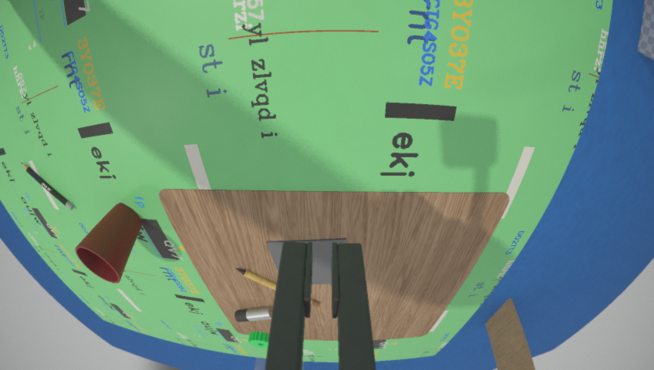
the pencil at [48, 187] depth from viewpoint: 25.7 cm
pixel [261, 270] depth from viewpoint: 33.5 cm
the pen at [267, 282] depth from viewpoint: 34.2 cm
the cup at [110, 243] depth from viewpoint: 23.0 cm
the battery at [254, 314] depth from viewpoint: 38.9 cm
